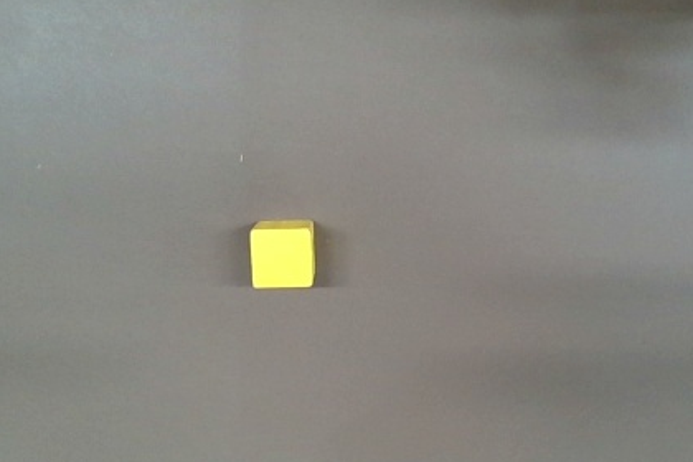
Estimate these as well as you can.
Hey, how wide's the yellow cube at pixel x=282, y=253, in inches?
2.0 in.
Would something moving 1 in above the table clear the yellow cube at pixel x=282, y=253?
No.
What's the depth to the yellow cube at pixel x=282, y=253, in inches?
20.5 in.
